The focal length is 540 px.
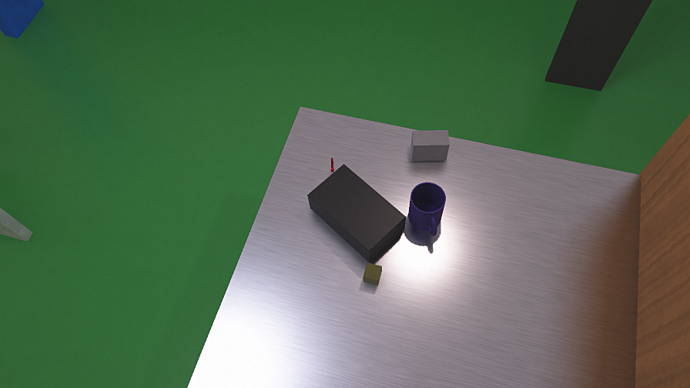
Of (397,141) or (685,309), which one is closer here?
(685,309)

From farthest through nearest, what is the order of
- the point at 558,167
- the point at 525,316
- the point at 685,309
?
the point at 558,167
the point at 525,316
the point at 685,309

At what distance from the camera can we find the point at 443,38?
2785mm

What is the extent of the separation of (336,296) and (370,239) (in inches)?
6.54

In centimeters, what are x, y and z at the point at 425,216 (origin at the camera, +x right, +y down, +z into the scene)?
(20.0, 5.6, 134.4)

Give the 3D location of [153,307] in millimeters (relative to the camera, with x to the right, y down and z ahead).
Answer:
(-764, 453, 2160)

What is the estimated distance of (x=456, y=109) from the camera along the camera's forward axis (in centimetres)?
256.2

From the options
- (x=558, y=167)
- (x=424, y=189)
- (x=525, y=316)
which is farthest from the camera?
(x=558, y=167)

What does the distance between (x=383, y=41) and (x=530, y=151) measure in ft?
3.09

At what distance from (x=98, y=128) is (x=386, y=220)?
72.48 inches

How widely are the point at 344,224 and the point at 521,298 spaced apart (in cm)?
46.8

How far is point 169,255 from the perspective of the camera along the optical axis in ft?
7.44

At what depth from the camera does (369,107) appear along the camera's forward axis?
2.59m

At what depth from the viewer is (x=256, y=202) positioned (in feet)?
7.77

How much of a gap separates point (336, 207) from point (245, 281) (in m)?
0.30

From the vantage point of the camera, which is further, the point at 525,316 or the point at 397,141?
the point at 397,141

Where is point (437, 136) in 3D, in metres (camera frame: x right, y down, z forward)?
(0.249, -0.155, 1.466)

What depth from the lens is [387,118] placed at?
255.7cm

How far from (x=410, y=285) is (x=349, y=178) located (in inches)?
12.45

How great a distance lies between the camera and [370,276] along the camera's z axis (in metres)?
1.32

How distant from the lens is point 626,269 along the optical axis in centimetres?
134.1

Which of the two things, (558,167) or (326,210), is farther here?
(558,167)

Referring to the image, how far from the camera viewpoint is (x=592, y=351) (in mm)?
1250
